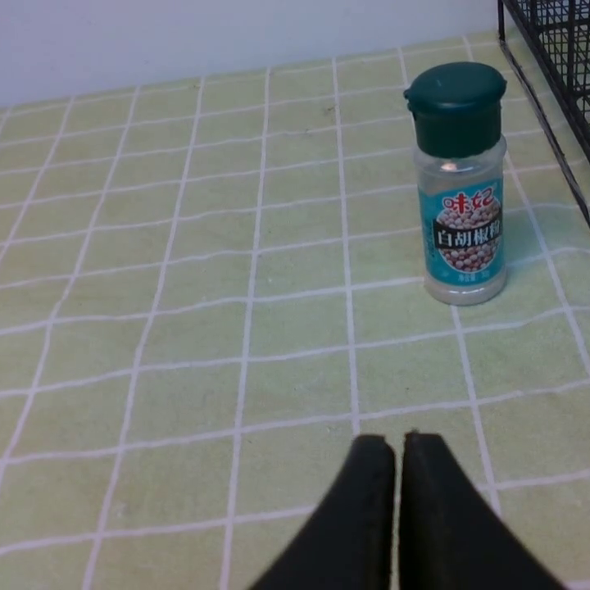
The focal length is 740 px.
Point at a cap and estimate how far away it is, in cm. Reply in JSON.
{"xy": [456, 93], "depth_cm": 27.8}
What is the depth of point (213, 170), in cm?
45.3
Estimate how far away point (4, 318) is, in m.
0.37
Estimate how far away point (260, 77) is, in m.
0.54
